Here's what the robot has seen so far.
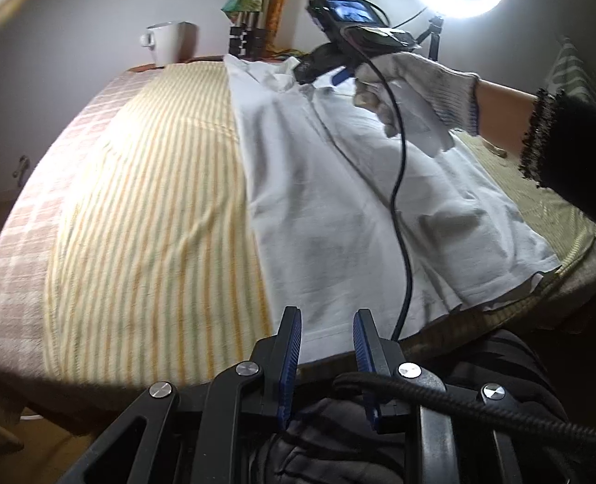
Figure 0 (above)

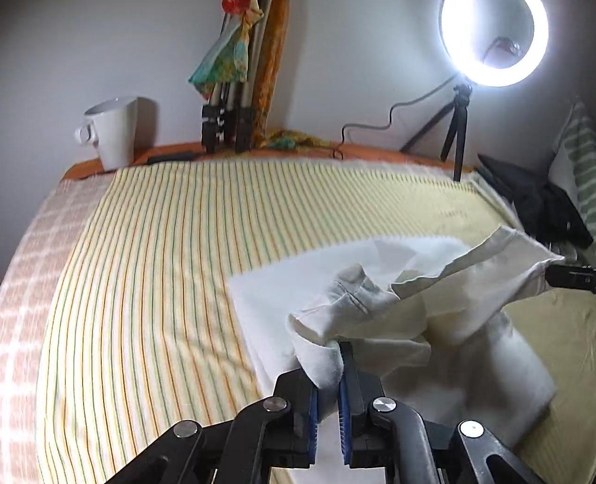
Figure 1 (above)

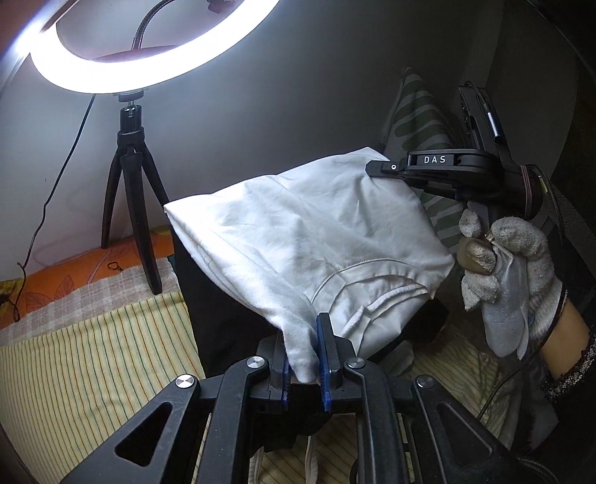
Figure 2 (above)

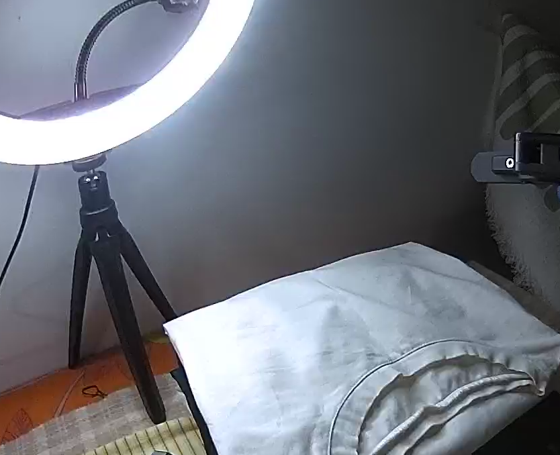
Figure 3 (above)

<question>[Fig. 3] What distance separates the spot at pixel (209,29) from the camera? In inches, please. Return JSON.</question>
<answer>{"estimate_in": 10.7}</answer>
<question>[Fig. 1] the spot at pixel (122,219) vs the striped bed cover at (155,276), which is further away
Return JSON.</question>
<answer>{"estimate": "spot at pixel (122,219)"}</answer>
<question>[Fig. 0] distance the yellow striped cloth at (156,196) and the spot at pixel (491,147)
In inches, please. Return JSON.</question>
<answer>{"estimate_in": 20.0}</answer>
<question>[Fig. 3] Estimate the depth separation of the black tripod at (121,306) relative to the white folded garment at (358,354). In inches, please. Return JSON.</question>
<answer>{"estimate_in": 2.6}</answer>
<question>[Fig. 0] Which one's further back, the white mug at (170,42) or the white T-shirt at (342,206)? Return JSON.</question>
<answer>{"estimate": "white mug"}</answer>
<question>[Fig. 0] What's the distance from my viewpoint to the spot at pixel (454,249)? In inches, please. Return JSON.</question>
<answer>{"estimate_in": 8.8}</answer>
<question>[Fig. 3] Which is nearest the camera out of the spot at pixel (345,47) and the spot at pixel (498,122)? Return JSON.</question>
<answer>{"estimate": "spot at pixel (345,47)"}</answer>
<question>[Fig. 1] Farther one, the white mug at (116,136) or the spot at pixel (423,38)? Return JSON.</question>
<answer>{"estimate": "spot at pixel (423,38)"}</answer>
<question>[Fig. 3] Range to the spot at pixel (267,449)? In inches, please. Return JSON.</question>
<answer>{"estimate_in": 7.0}</answer>
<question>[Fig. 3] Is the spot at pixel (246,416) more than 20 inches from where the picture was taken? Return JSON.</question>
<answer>{"estimate": false}</answer>
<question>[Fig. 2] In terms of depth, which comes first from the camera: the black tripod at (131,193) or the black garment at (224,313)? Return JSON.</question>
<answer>{"estimate": "black garment"}</answer>
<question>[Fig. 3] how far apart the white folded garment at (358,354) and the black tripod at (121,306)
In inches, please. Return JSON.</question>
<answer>{"estimate_in": 7.5}</answer>
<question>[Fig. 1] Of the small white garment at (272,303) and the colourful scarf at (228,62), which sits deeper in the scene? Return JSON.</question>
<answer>{"estimate": "colourful scarf"}</answer>
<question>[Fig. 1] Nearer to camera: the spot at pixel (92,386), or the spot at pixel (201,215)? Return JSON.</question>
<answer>{"estimate": "spot at pixel (92,386)"}</answer>
